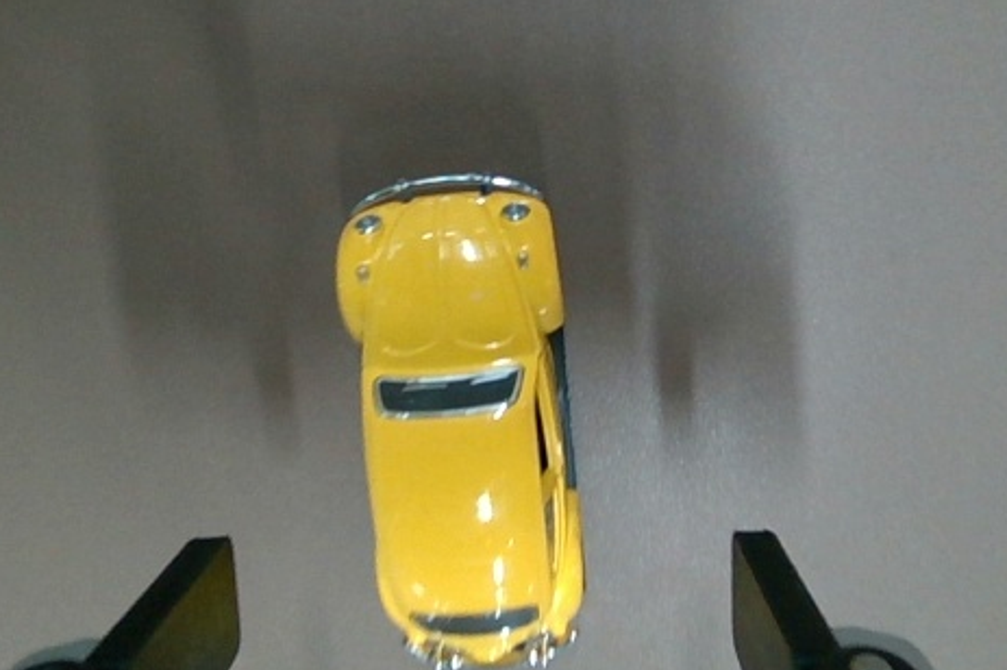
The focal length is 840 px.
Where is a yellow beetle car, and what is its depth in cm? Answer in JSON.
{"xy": [446, 279], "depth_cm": 14.8}
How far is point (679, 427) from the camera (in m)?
0.189
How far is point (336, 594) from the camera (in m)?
0.192
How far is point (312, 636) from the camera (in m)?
0.193
